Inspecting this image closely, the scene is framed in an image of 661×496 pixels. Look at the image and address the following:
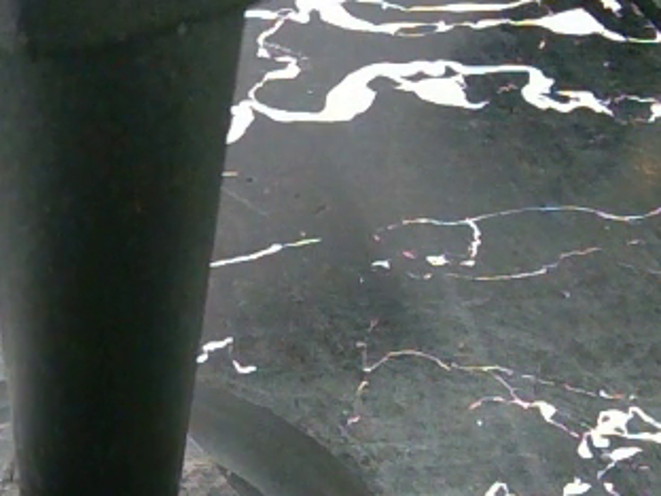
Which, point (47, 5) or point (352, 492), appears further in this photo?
point (352, 492)

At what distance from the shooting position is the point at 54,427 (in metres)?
0.077

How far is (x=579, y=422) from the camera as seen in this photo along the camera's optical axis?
0.199 meters

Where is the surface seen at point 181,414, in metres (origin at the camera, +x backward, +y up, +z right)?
(-0.084, -0.015, -0.014)

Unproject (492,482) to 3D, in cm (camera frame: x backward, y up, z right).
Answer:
(-18.4, -4.5, 3.0)

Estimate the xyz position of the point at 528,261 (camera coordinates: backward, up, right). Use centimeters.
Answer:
(-23.1, -0.4, 4.5)

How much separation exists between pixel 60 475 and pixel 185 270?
0.027m

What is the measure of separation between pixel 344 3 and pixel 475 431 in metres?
0.162

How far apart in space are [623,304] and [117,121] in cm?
18.8

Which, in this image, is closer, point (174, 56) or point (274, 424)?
point (174, 56)

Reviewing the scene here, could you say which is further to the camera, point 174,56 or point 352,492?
point 352,492

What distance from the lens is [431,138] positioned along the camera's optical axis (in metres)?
0.260

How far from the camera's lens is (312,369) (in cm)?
19.5

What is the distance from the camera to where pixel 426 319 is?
212 millimetres

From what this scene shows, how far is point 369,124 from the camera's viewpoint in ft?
0.854

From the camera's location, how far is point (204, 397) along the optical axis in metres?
0.171

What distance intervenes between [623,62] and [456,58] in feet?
0.164

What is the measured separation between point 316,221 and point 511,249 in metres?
0.046

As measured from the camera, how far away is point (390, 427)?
188 mm

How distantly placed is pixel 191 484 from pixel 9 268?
50 millimetres

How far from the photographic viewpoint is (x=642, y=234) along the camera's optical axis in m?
0.246
